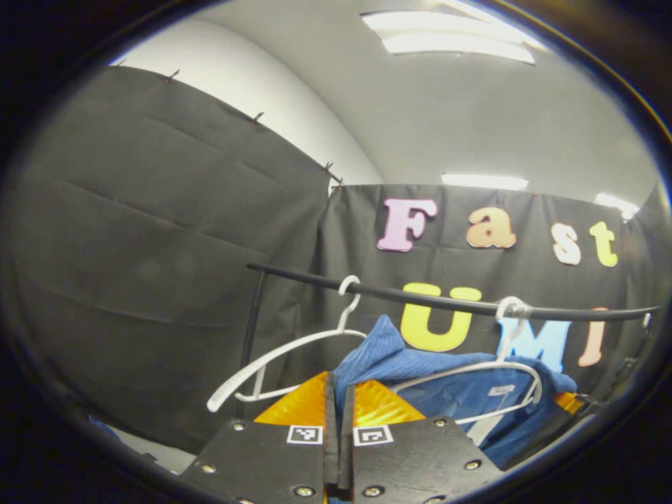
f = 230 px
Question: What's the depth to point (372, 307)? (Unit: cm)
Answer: 105.1cm

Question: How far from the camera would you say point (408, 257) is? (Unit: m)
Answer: 1.058m

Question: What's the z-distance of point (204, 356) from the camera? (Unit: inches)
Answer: 28.5in

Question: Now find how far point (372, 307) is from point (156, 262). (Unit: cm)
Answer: 96.4cm

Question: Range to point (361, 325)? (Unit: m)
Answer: 1.024m

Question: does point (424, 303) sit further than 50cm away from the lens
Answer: No

